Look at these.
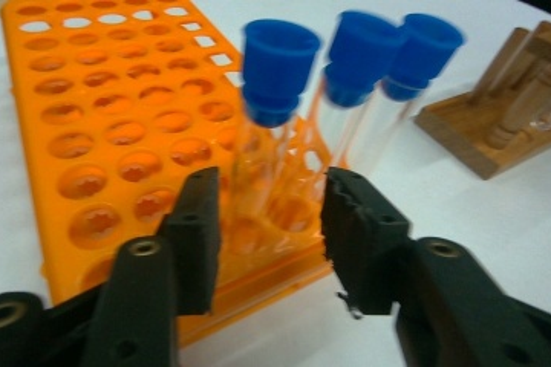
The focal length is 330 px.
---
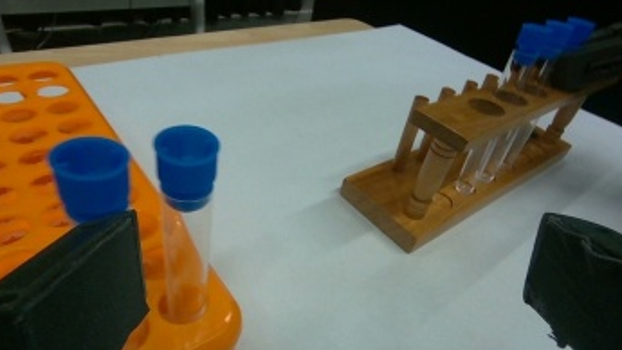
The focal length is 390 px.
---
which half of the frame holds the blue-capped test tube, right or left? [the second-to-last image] right
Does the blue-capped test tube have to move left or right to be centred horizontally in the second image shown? right
